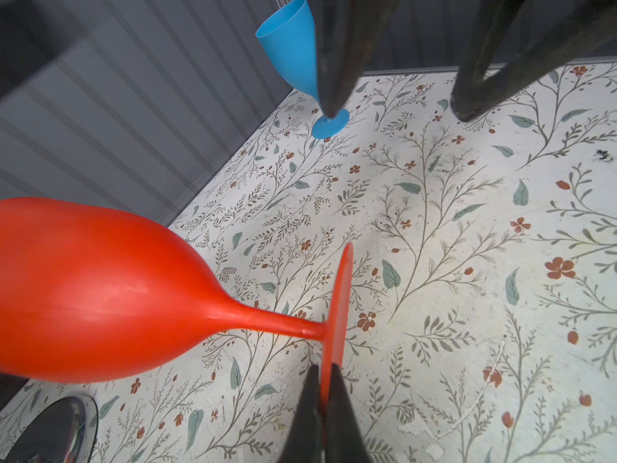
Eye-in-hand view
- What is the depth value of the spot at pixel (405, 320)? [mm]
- 234 mm
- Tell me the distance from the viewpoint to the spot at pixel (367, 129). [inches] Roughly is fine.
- 16 in
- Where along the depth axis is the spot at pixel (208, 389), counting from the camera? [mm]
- 295 mm
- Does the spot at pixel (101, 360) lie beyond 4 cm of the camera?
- yes
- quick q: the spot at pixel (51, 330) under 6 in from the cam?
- yes
